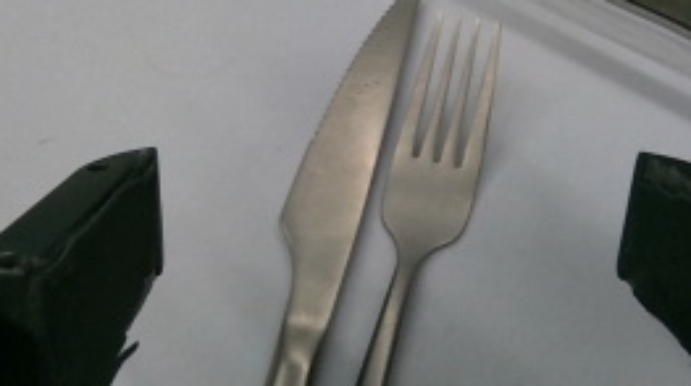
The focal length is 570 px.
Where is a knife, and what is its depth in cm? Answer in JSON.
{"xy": [324, 208], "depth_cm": 15.3}
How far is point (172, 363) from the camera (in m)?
0.133
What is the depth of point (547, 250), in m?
0.143
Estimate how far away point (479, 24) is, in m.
0.188
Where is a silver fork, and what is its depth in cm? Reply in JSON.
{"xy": [437, 164], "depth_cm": 15.8}
